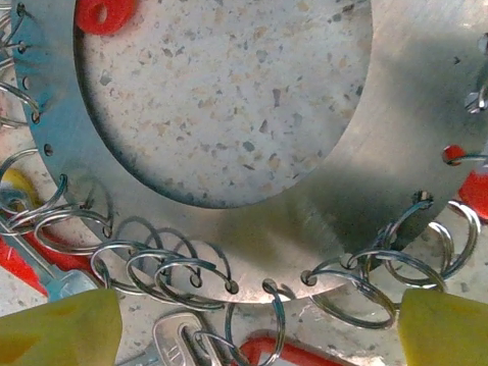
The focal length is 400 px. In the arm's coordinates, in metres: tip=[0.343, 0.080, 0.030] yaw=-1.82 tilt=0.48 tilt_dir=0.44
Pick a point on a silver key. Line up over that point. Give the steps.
Silver key: pixel (175, 356)
Going straight down, the gripper lands at: (277, 282)
Error right in the picture ~ -0.036 m
Error up in the picture ~ -0.031 m
Picture right, in the arm's axes = (cos(yaw), sin(yaw)) = (cos(-1.82), sin(-1.82)) = (-0.247, -0.969)
Picture up, in the arm's axes = (-sin(yaw), cos(yaw)) = (0.969, -0.247)
Move = error right * picture right + error up * picture up = -0.036 * (-0.247, -0.969) + (-0.031) * (0.969, -0.247) = (-0.021, 0.043) m
Target = tip + move = (0.343, 0.080) + (-0.021, 0.043) = (0.322, 0.123) m
Length of the move = sqrt((-0.021)**2 + 0.043**2) = 0.048 m
Lined up already (within 0.02 m)? 0.048 >= 0.02, so no
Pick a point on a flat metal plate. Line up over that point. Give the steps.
Flat metal plate: pixel (404, 114)
Going straight down, the gripper lands at: (277, 282)
Error right in the picture ~ 0.031 m
Error up in the picture ~ 0.045 m
Picture right, in the arm's axes = (cos(yaw), sin(yaw)) = (cos(-1.82), sin(-1.82)) = (-0.247, -0.969)
Picture up, in the arm's axes = (-sin(yaw), cos(yaw)) = (0.969, -0.247)
Move = error right * picture right + error up * picture up = 0.031 * (-0.247, -0.969) + 0.045 * (0.969, -0.247) = (0.036, -0.041) m
Target = tip + move = (0.343, 0.080) + (0.036, -0.041) = (0.379, 0.039) m
Length of the move = sqrt(0.036**2 + (-0.041)**2) = 0.055 m
Lined up already (within 0.02 m)? 0.055 >= 0.02, so no
